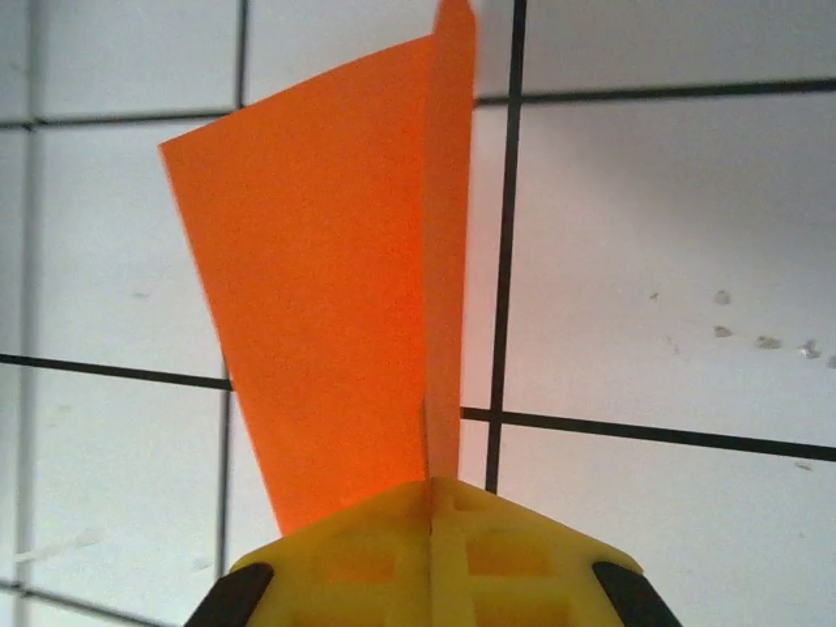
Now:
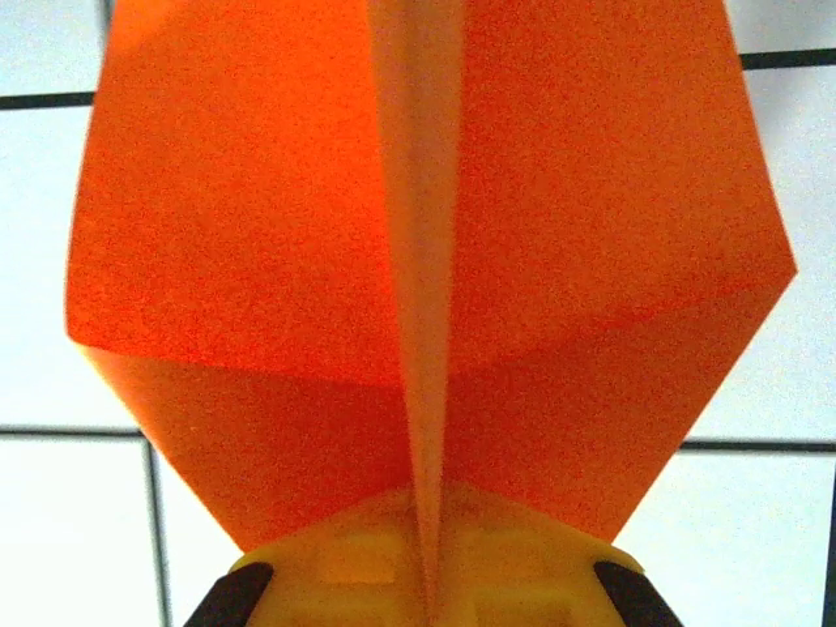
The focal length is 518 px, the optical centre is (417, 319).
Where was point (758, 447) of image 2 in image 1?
[803, 86]
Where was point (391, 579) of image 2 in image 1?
on the gripper
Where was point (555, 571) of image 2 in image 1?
on the gripper
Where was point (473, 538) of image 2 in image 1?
on the gripper
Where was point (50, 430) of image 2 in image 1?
[164, 114]
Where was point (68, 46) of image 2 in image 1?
out of view
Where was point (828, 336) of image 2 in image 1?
out of view
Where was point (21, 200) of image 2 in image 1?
out of view
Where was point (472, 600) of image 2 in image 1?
on the gripper
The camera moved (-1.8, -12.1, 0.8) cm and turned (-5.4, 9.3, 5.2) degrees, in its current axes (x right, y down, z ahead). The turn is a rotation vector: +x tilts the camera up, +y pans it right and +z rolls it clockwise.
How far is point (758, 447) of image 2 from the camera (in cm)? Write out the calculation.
In image 1: (803, 86)
Lens distortion: small
Corrected for the turn = (803, 86) rotated by (5.4, -9.3, -5.2) degrees = (677, 22)
Parallax in y = 22 - 447 = -425 px
Pixels from centre = 22 - 319 = -297 px
Depth = (focal length * move down - pixels from centre * move ahead) / parallax = (518 * (-12.1) - (-297) * 0.8) / (-425) = (-6267.8 - (-237.6)) / (-425) = -6030.2 / (-425) = 14.2 cm
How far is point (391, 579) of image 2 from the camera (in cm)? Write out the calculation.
In image 1: it moves with the camera, so can't triangulate
Depth by eye: about 6.1 cm
